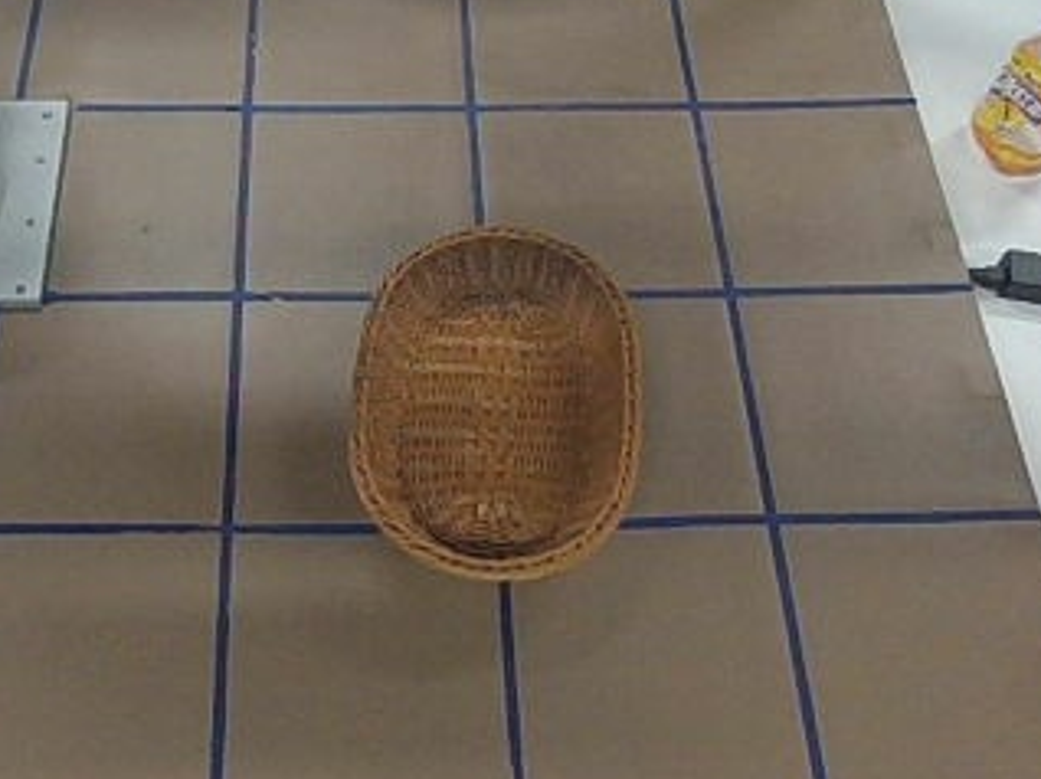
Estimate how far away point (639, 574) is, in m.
1.038
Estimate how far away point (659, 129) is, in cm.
127.9
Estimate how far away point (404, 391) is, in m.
1.108
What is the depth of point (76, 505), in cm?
107.6
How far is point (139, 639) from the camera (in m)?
1.015
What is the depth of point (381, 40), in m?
1.348
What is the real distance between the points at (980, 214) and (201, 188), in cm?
84.3
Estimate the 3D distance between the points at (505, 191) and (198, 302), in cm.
33.7
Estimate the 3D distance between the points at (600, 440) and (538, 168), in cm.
33.6
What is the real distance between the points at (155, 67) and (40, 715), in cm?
70.6
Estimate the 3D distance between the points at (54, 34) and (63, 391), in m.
0.452
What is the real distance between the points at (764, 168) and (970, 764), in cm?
60.2
